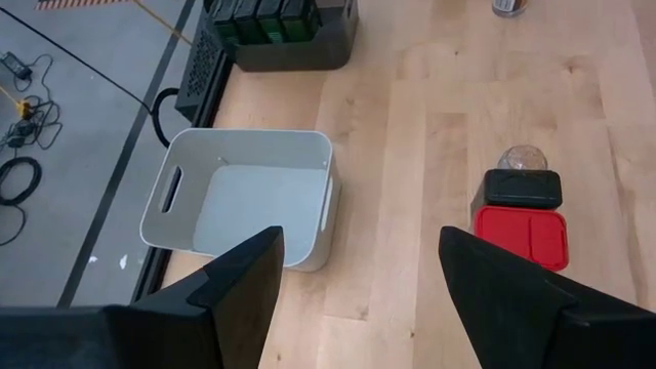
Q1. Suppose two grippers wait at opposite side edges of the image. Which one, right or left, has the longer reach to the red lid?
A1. left

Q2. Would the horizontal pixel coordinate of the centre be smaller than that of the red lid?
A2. yes

